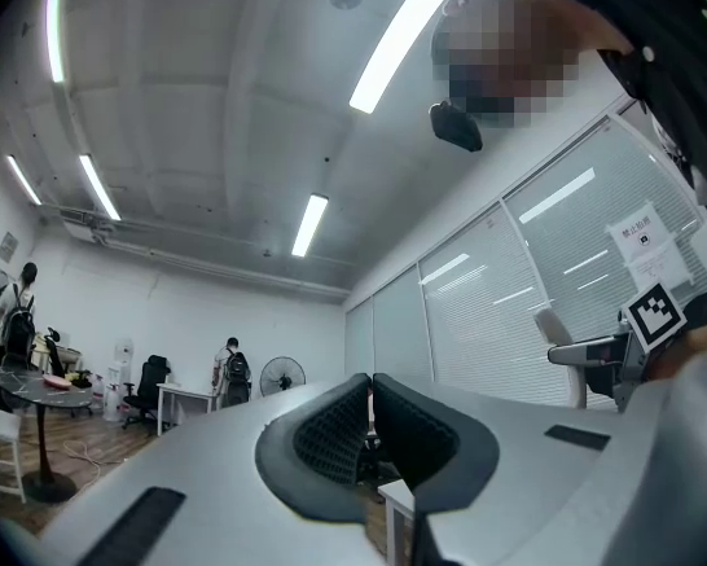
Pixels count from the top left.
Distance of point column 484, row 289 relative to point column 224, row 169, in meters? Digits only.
3.368
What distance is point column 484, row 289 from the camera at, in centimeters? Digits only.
126.5
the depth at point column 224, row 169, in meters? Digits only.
2.246
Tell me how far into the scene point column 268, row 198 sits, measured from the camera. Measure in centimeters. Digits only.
276.4
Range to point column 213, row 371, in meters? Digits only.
2.532
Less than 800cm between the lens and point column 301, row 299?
yep
